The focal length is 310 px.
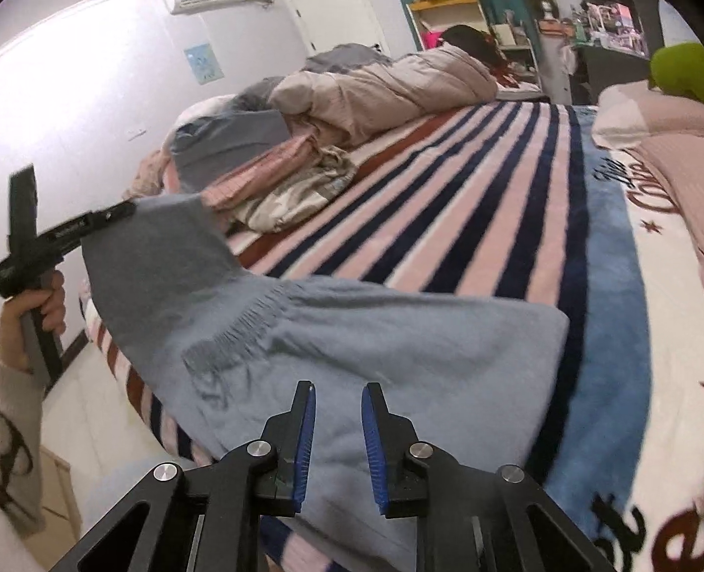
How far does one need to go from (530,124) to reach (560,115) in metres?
0.195

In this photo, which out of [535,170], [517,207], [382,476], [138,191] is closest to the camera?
[382,476]

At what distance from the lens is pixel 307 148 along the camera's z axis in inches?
21.04

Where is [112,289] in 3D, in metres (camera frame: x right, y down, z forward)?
(-0.234, -0.002, 0.233)

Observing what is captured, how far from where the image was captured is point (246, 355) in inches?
9.72

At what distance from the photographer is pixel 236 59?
84.72 inches

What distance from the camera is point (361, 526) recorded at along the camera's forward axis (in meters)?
0.132

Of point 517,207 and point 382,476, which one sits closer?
point 382,476

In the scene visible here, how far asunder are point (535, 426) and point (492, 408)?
0.100 ft

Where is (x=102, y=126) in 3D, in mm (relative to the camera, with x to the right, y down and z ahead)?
(-1753, -1225, 1432)

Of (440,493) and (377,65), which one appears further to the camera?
(377,65)

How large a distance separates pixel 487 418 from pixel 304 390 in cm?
11.4

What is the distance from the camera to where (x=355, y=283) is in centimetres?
28.1

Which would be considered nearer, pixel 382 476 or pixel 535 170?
pixel 382 476

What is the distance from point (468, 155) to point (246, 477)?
0.635 meters

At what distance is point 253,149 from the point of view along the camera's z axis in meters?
0.601

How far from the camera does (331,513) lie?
0.141m

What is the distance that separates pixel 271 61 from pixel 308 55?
0.571 m

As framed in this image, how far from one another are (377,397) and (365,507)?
0.291ft

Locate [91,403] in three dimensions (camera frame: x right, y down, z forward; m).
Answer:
(-1.420, 0.608, 1.119)

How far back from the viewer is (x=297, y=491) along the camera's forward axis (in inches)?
2.43

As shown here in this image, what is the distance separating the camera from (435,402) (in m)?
0.176

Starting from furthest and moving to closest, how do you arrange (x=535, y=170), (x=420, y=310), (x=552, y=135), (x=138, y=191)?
(x=138, y=191), (x=552, y=135), (x=535, y=170), (x=420, y=310)
